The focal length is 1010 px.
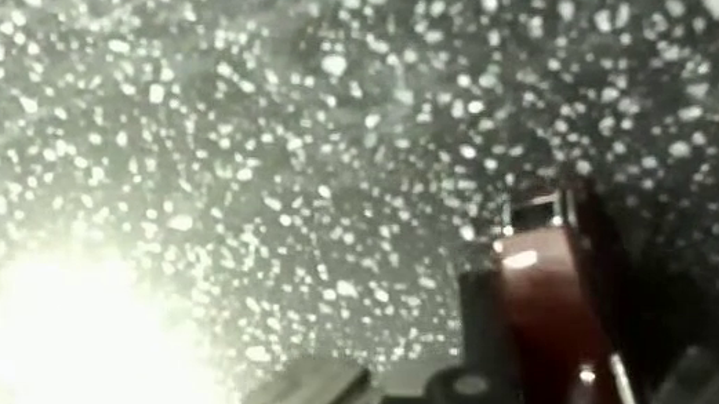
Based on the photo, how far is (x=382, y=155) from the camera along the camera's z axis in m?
0.164

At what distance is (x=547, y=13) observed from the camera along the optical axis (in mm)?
144

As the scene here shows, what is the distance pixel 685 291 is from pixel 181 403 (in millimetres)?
108

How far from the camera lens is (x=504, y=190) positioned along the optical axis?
0.542 ft

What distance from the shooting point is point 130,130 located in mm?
167

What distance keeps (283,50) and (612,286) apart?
6.2 centimetres

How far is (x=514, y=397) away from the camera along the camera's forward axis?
120 millimetres

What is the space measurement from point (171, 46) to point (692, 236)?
0.294 feet

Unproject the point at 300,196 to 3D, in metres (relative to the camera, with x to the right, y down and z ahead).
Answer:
(-0.010, -0.001, 0.172)

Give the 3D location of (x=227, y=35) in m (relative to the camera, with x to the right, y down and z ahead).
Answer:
(-0.020, -0.025, 0.153)

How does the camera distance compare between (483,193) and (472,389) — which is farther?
(483,193)

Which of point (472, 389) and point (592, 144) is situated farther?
point (592, 144)

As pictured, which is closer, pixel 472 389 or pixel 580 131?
pixel 472 389

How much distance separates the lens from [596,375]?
13.6 centimetres

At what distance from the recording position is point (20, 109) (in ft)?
0.550

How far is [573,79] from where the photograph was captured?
0.492 ft

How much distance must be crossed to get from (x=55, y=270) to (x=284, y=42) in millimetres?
70

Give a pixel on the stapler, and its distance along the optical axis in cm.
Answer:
[544,309], 14.5 cm
